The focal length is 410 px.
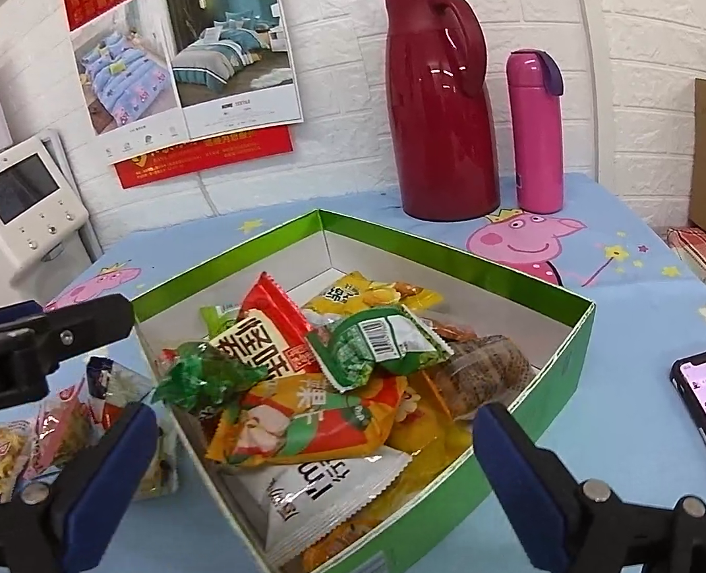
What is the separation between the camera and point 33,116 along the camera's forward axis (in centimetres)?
59.7

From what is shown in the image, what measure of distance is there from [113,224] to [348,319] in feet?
2.352

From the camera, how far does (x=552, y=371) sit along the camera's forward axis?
0.565ft

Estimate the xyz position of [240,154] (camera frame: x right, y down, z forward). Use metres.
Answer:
(-0.176, -0.212, 0.605)

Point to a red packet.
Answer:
(257,336)

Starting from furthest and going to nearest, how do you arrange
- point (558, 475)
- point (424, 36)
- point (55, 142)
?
point (55, 142)
point (424, 36)
point (558, 475)

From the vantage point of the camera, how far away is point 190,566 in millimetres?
170

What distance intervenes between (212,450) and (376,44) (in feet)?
1.794

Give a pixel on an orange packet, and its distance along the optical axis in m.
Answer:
(310, 428), 0.172 m

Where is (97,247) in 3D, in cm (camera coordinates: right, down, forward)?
(-55.0, -8.7, 75.2)

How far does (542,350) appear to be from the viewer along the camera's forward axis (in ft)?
0.792

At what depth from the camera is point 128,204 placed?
2.275 ft

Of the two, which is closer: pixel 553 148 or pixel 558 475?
pixel 558 475

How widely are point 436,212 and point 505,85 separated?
0.233 m

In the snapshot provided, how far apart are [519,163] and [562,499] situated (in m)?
0.462

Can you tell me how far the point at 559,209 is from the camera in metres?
0.455

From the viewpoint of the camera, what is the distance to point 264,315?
0.242m

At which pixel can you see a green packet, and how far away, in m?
[204,375], 0.185 m

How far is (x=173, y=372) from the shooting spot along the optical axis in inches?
7.34

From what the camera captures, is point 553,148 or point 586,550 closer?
point 586,550
